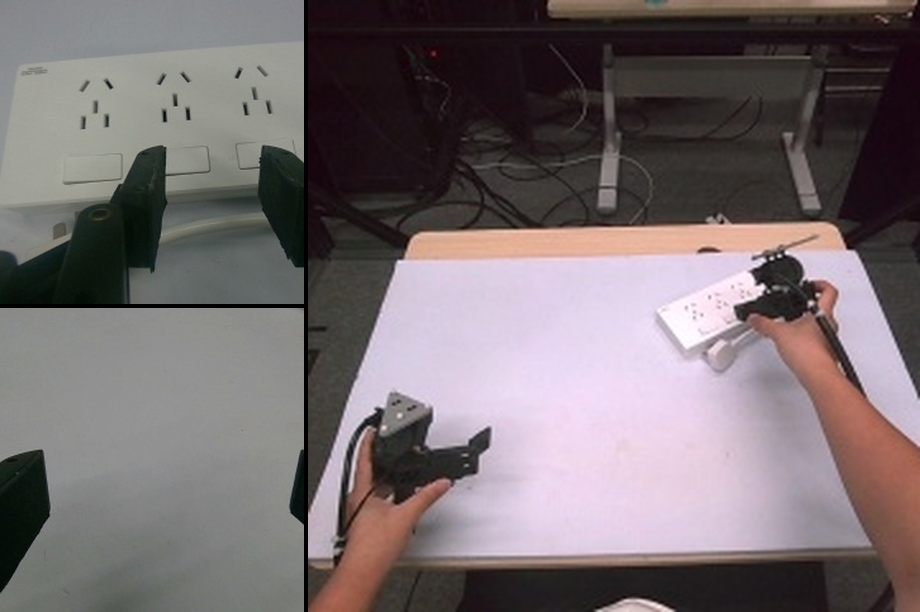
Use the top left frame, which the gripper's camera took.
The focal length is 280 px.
Of pixel <18, 71> and pixel <48, 37>, the one with the larger depth is pixel <48, 37>.
The 3D distance between the white power strip at pixel <205, 119> and pixel <172, 143> comes to 2.2 cm.
Pixel <129, 241> lies at roughly 7.5 cm from the camera.
From the lens, the white power strip at pixel <205, 119> is about 14.4 cm away.
Measured in 3D, the distance from pixel <18, 71> to pixel <48, 37> is 5.5 cm.
The straight-line distance between pixel <13, 248> and pixel <73, 156> is 6.4 cm.
Relative to the camera, pixel <248, 109> sits at a depth of 14.2 cm.
As far as I can tell, pixel <172, 143> is 14.2 cm from the camera.
